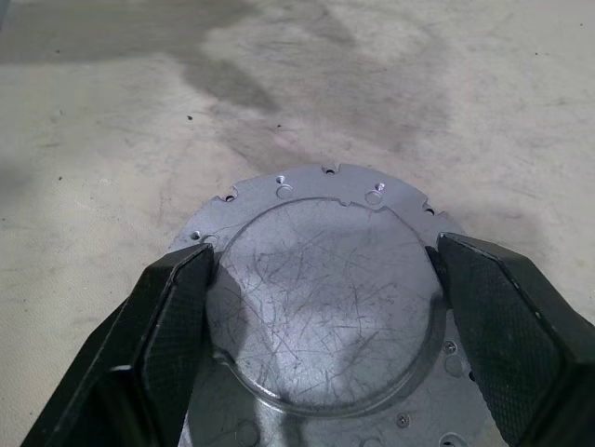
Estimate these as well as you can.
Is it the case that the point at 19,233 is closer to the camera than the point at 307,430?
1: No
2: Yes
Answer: 1: No
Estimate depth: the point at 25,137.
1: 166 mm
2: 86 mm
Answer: 1: 166 mm
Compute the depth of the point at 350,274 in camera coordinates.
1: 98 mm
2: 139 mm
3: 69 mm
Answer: 1: 98 mm
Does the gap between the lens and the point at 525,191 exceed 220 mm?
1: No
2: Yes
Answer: 1: No
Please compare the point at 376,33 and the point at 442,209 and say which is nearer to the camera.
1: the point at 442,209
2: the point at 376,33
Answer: 1: the point at 442,209
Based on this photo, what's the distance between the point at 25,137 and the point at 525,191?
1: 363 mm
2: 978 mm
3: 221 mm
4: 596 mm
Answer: 3: 221 mm
